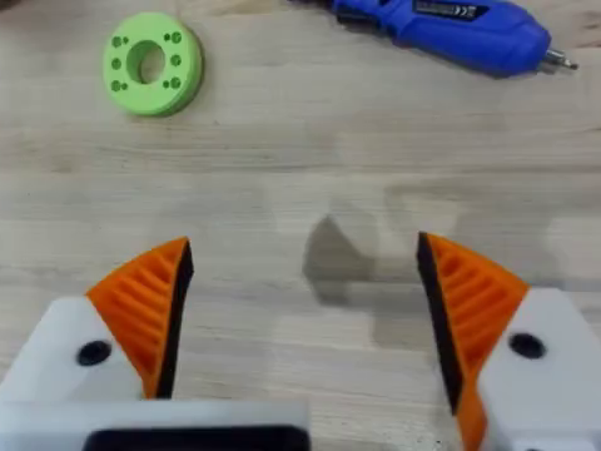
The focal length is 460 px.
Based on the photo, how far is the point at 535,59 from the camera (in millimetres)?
315

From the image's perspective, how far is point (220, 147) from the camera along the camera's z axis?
15.80 inches

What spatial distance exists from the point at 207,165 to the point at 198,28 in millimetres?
122

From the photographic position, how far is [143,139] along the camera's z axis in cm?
41.8

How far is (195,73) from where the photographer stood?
0.390 metres

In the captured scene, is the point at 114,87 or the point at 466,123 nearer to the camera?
the point at 466,123

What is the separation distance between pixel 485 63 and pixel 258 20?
0.189m

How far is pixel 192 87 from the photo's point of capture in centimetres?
39.4

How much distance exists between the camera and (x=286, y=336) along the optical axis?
0.394 metres

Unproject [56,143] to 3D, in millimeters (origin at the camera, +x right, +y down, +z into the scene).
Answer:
(-235, -79, 438)

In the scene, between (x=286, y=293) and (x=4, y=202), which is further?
(x=4, y=202)

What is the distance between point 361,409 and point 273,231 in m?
0.165

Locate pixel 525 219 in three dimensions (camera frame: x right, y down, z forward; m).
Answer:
(0.171, -0.004, 0.349)

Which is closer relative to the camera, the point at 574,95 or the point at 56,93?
the point at 574,95

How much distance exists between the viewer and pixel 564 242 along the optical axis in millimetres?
344

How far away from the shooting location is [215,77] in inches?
15.75

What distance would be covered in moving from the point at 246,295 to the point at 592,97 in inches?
12.28

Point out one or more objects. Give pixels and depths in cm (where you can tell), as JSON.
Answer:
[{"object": "green ring", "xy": [152, 63]}, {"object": "screwdriver", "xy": [441, 25], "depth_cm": 32.0}]
